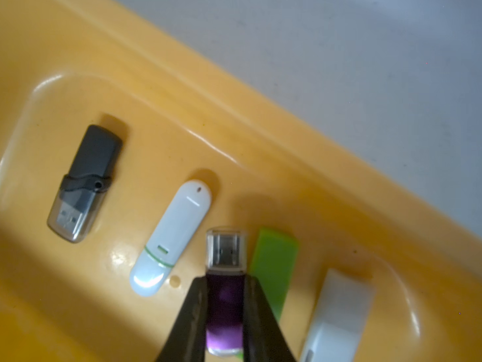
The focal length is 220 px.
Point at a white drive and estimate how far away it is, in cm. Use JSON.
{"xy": [173, 237], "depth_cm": 10.3}
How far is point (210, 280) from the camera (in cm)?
8.5
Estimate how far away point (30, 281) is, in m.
0.124
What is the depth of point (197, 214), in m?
0.102
